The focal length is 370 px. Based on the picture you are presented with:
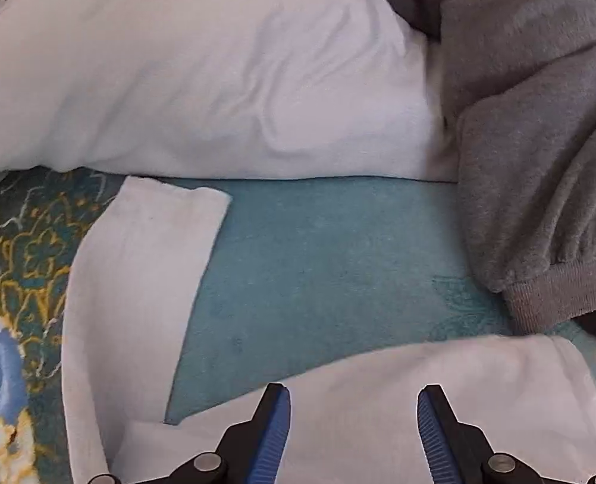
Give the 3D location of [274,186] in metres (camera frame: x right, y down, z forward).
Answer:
(-0.016, -0.037, 0.244)

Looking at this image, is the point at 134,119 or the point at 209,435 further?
the point at 134,119

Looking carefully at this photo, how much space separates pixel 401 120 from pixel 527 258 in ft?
0.401

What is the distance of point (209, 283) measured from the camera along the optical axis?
0.213 meters

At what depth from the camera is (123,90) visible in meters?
0.192

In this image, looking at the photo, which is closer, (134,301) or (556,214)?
(556,214)

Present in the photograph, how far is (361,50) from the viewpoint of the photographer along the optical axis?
22.2 cm

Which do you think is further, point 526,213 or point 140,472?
point 526,213

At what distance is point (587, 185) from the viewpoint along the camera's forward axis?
0.157 m

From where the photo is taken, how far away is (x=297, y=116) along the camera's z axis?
0.221 meters

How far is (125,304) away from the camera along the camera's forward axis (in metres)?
0.207

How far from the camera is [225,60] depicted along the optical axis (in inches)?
7.79

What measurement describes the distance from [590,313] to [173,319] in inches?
11.04

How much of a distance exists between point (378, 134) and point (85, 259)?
0.689ft

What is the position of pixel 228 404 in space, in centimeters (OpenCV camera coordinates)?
(-3.9, 8.4, 17.7)

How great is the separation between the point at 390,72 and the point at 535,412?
23.8 centimetres

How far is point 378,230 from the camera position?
232mm
